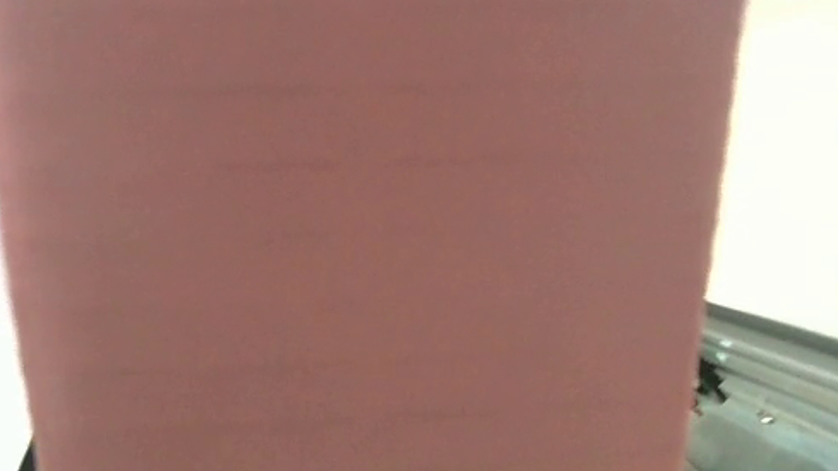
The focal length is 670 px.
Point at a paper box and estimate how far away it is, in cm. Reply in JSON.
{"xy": [352, 276], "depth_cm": 4.7}
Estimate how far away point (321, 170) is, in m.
0.04
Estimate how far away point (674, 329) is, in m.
0.05
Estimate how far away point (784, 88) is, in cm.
18.4
